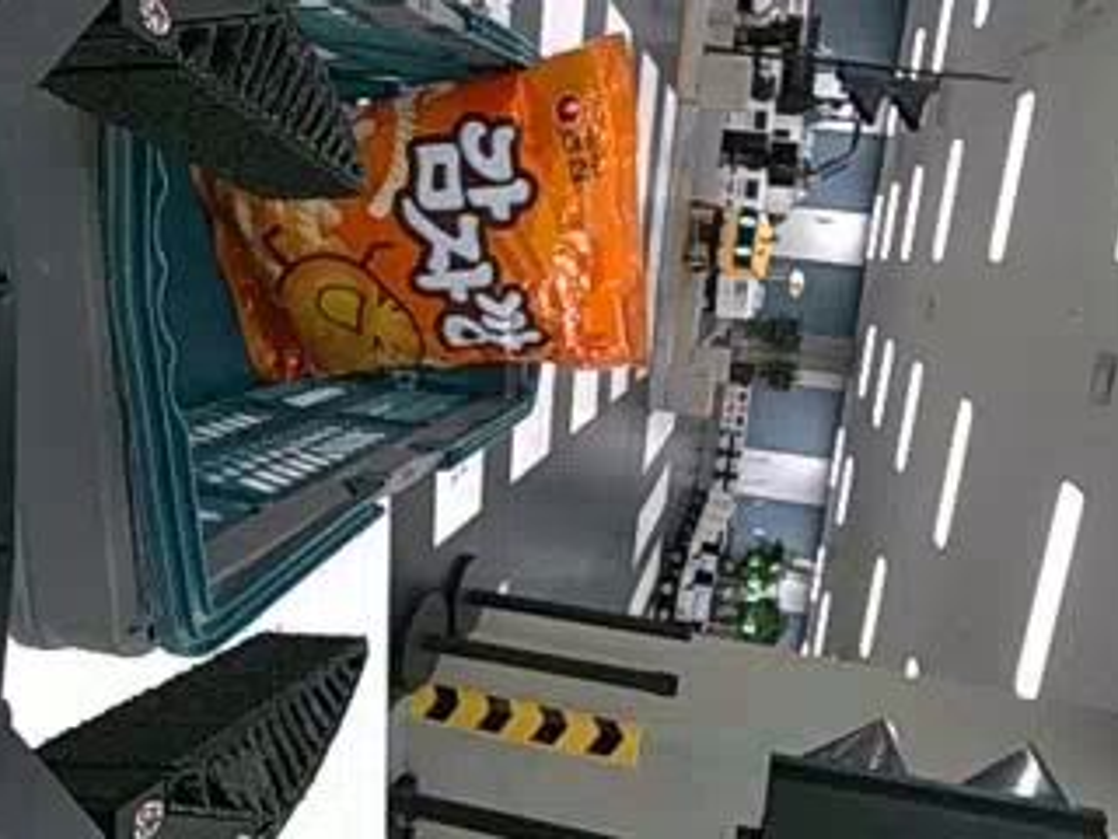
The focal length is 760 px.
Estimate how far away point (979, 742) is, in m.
2.63
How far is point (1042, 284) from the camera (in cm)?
480.2
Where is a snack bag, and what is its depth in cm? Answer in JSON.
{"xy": [473, 267], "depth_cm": 38.0}
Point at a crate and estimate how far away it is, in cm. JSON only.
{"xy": [158, 533], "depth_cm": 18.7}
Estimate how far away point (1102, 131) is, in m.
4.21
